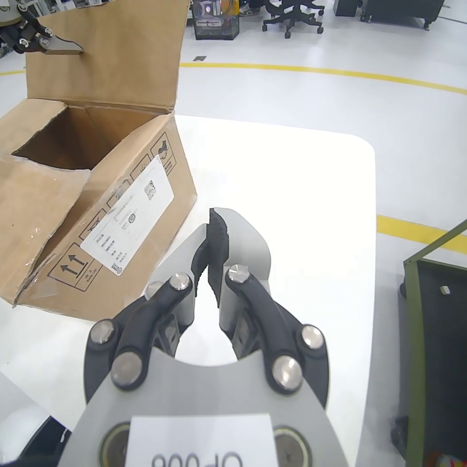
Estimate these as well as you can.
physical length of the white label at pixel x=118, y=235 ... 4.9 inches
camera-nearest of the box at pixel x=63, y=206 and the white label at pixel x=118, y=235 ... The box
